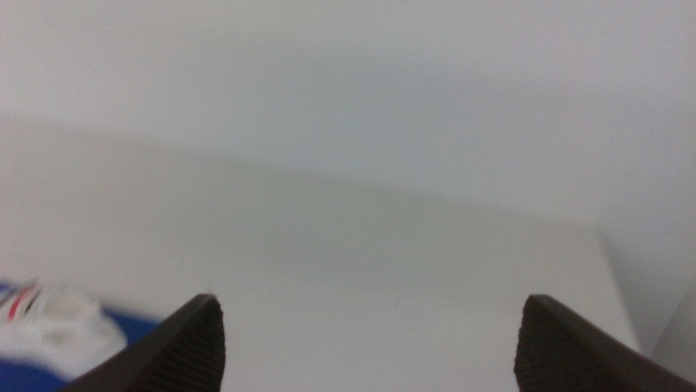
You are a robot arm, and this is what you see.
<question>Which of the shoe at (54,320) and the mat at (132,326) is the camera farther from?</question>
<answer>mat</answer>
<question>How far is the spot at (434,374) from where the picture was taken? (Unit: centimetres) Digits only.</question>
<answer>41.3</answer>
<question>Could you estimate how far the spot at (671,137) is from the camera? (Unit: centimetres) Digits only.</question>
<answer>56.3</answer>
<question>Along the viewing direction, how far away is the spot at (636,156)? (Unit: centimetres) Digits only.</question>
<answer>58.2</answer>
<question>Can you tell how far the spot at (618,143) is from the camera? (Unit: centimetres) Digits only.</question>
<answer>57.9</answer>
<question>Between the shoe at (54,320) and the mat at (132,326), what's the distance? (Unit: centimetres) Digits only.</question>
<answer>7.1</answer>
<question>Estimate the camera's range to the spot at (225,209). (Unit: centimetres) Digits only.</question>
<answer>61.0</answer>
